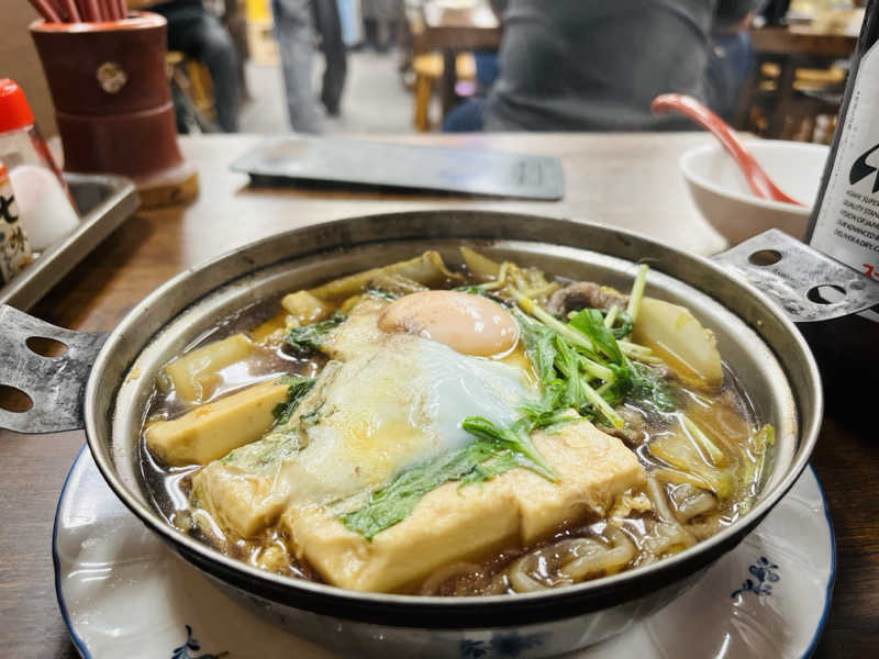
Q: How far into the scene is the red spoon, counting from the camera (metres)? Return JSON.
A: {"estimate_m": 0.449}
